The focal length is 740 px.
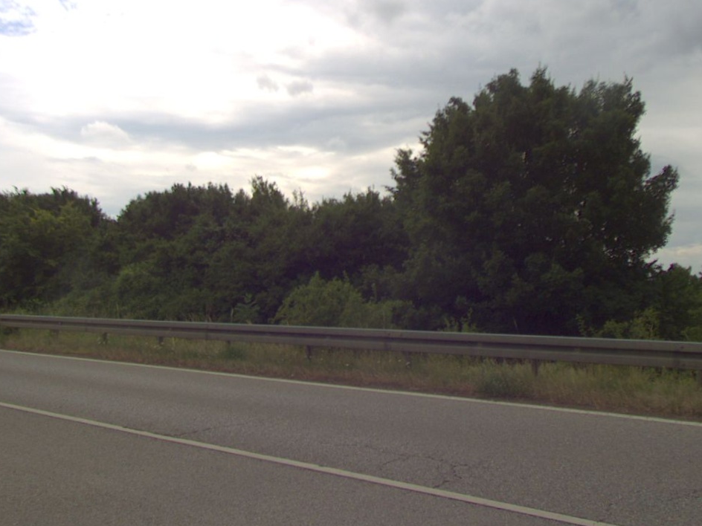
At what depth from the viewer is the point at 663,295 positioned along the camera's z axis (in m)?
22.5

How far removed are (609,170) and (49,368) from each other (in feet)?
50.2

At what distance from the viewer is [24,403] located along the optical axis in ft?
30.3

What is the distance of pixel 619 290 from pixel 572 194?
4866 millimetres

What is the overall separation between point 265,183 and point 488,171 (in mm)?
14585

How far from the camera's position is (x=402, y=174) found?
28837mm

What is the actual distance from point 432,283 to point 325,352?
326 inches

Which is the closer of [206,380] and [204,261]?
[206,380]

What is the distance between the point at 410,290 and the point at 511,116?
575cm

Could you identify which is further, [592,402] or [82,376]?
[82,376]

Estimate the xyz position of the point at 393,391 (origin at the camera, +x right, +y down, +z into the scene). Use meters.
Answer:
(0.55, 1.69, 9.99)

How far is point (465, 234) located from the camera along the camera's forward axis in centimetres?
2195

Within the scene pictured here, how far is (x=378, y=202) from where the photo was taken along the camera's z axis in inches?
1067

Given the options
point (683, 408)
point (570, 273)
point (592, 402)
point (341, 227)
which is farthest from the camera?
point (341, 227)

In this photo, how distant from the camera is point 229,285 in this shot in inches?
1032

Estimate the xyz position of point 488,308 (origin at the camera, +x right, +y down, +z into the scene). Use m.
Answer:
(3.73, 1.23, 20.64)

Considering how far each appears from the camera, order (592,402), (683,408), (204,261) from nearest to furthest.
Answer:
1. (683,408)
2. (592,402)
3. (204,261)

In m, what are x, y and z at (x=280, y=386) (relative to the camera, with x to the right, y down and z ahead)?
(-1.02, 1.73, 10.57)

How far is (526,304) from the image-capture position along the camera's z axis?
20.1m

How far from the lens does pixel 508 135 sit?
869 inches

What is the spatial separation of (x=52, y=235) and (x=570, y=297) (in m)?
25.9

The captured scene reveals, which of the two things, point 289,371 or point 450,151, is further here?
point 450,151

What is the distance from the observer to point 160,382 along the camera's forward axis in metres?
11.1
